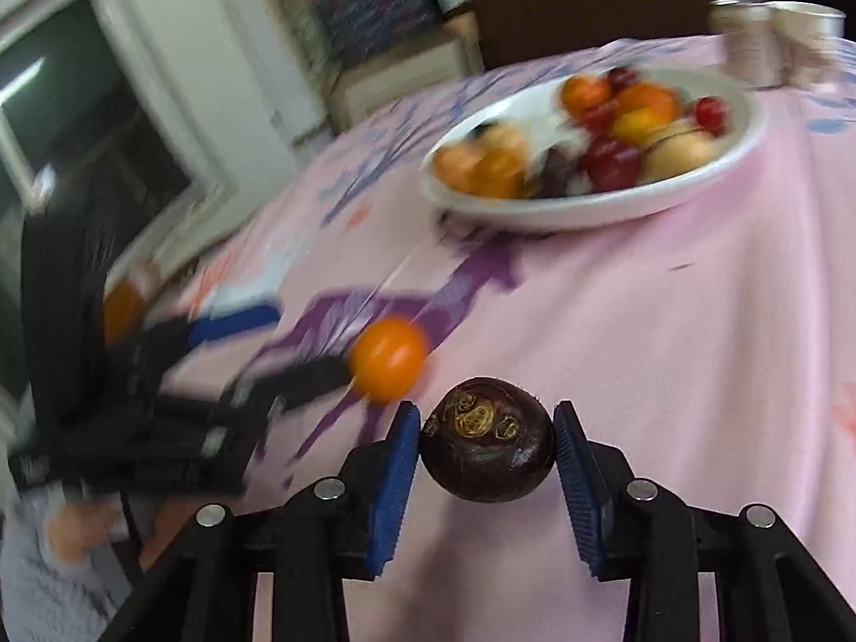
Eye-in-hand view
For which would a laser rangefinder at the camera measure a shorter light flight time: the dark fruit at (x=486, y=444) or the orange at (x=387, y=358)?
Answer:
the dark fruit
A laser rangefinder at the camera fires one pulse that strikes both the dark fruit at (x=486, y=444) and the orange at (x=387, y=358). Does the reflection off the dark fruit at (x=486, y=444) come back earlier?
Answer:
yes
